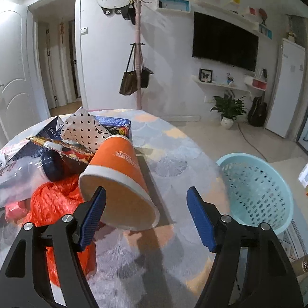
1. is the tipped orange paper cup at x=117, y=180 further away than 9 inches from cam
no
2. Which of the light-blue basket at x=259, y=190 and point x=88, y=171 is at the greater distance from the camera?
the light-blue basket at x=259, y=190
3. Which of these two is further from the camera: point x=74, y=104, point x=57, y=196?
point x=74, y=104
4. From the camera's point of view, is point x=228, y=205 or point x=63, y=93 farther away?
point x=63, y=93
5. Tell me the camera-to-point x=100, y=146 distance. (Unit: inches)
around 6.4 inches
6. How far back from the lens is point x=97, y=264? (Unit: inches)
around 4.4 inches
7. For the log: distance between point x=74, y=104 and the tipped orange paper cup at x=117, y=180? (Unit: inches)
around 123.6 inches
